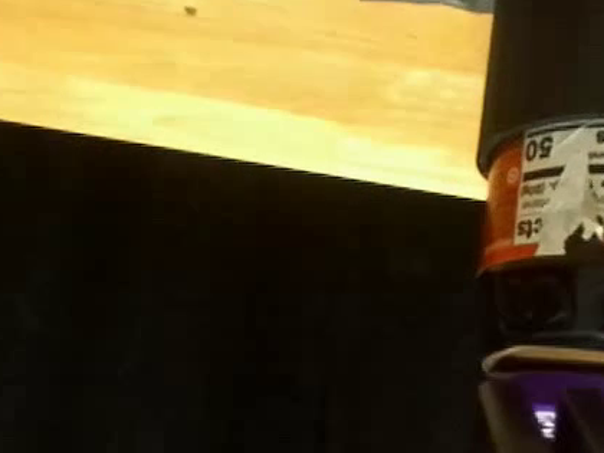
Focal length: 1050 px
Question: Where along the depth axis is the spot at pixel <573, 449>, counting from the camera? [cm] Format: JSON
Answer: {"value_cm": 15.4}

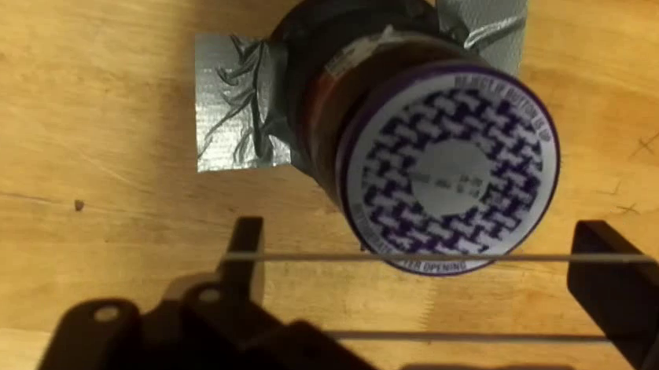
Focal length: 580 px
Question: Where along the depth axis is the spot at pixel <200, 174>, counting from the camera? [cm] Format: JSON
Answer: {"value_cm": 29.5}

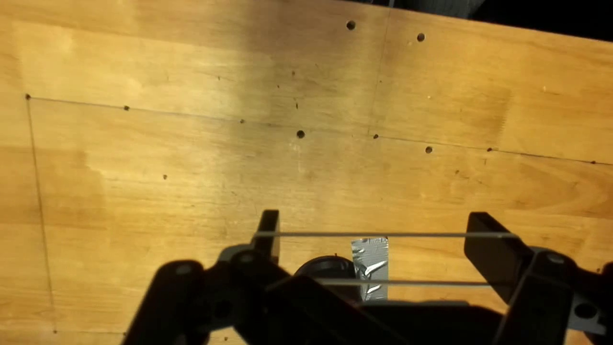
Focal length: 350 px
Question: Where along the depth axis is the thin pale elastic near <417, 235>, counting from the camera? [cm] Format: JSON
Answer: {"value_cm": 45.8}

